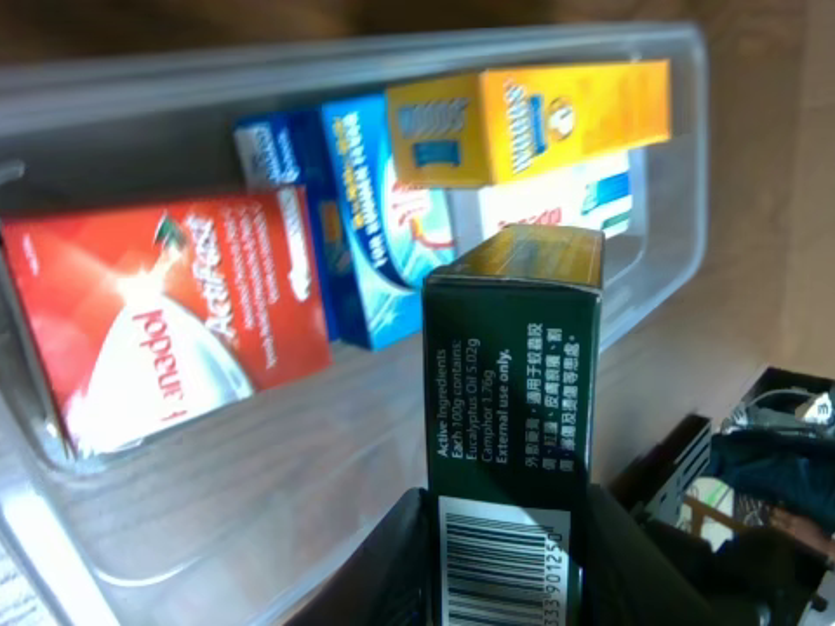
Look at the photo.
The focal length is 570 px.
The yellow box at [491, 127] is the target; the vertical direction the red box at [169, 296] needs to travel in the image is up.
The horizontal direction the red box at [169, 296] must move in the image to reach the yellow box at [491, 127] is right.
